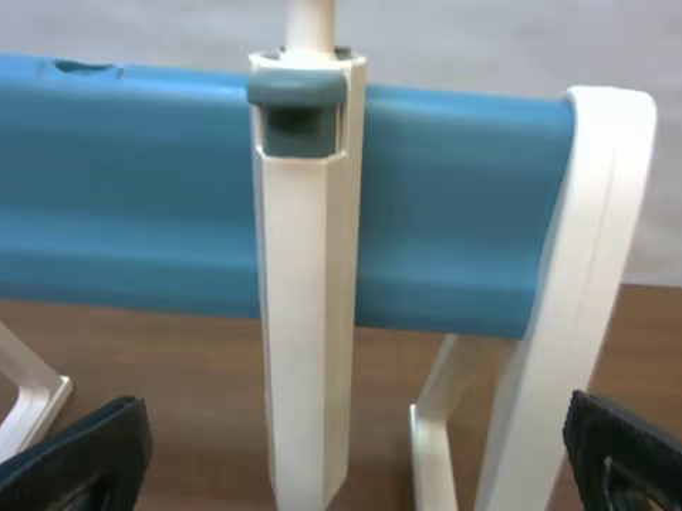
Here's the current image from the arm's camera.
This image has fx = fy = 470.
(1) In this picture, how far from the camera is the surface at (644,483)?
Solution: 7.8 centimetres
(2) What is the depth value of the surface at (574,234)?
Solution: 13.1 centimetres
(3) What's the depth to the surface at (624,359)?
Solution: 42.3 centimetres
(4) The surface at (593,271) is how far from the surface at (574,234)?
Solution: 1.3 centimetres
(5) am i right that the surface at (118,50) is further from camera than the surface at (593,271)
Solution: yes
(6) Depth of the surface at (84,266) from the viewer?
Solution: 15.5 centimetres
